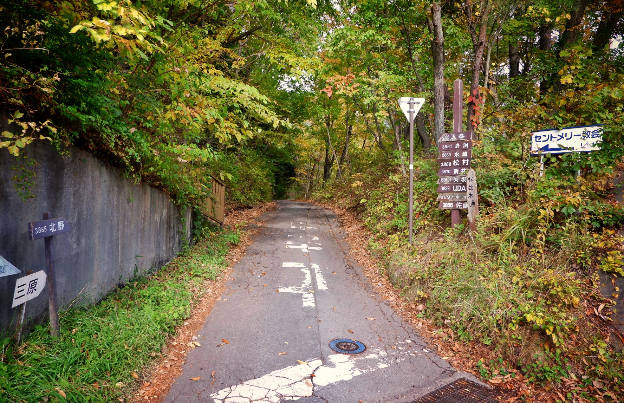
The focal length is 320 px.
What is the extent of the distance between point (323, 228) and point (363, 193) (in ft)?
8.72

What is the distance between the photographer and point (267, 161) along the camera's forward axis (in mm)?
23906

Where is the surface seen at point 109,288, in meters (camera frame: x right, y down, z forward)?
(-3.04, 1.30, 4.84)

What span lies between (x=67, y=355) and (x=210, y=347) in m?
1.55

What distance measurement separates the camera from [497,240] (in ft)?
17.1

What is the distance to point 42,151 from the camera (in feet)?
11.6

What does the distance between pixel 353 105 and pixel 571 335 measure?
1612 cm

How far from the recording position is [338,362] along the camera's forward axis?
3957mm

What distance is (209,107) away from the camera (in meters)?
5.32

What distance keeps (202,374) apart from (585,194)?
575 cm

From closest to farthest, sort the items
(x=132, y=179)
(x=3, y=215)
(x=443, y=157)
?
(x=3, y=215) → (x=132, y=179) → (x=443, y=157)

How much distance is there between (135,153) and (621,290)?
6427 mm

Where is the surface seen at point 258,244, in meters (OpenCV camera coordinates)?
(-1.63, 1.31, 9.85)

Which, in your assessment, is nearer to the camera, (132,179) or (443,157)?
(132,179)

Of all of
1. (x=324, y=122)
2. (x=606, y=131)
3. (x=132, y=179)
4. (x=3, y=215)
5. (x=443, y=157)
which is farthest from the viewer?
(x=324, y=122)

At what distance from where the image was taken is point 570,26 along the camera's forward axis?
908 centimetres

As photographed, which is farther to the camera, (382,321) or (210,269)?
(210,269)

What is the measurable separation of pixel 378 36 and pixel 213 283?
28.7 feet

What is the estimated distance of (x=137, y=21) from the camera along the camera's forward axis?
3.52 m

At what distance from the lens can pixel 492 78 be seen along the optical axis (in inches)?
439

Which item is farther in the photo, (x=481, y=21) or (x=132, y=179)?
(x=481, y=21)

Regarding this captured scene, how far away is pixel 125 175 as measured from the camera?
16.9ft

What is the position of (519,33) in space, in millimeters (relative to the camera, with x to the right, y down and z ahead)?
(7453, -6046, 11602)
